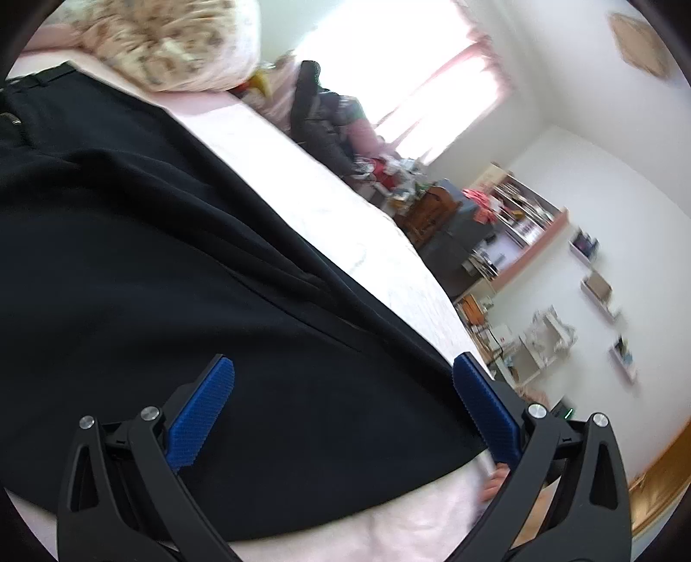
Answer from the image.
* **the spot at pixel <486, 226> distance from lens:** 181 centimetres
* **closer one (the spot at pixel <369, 321>, the spot at pixel <445, 67>):** the spot at pixel <369, 321>
* **direct distance the spot at pixel <305, 196>–the spot at pixel <486, 172>:** 302 centimetres
* **depth of the spot at pixel <318, 97>:** 123 centimetres
